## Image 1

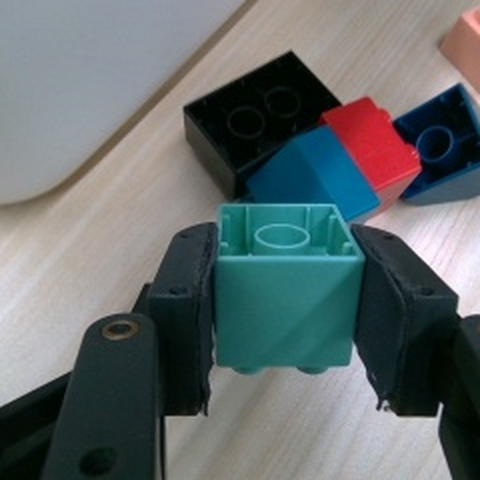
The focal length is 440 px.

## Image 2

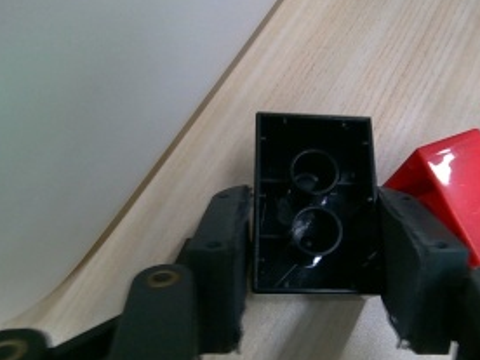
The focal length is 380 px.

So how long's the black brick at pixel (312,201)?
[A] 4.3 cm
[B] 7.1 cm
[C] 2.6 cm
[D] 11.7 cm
A
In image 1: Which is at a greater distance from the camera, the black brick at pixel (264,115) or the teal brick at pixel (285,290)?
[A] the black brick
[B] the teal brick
A
